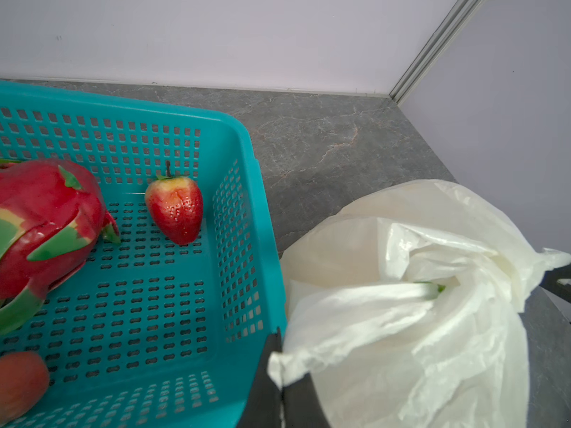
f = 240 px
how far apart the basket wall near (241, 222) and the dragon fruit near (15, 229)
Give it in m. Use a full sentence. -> The distance of the basket wall near (241, 222) from the dragon fruit near (15, 229) is about 0.164 m.
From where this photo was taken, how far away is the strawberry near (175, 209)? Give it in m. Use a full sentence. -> The photo places the strawberry near (175, 209) at a depth of 0.260 m.
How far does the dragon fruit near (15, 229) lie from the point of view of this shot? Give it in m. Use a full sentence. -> The depth of the dragon fruit near (15, 229) is 0.159 m.
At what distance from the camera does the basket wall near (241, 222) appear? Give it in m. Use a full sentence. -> From the lens, the basket wall near (241, 222) is about 0.238 m away.
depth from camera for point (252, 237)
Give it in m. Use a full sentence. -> The camera is separated from point (252, 237) by 0.217 m.
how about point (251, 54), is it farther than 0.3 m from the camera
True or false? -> true
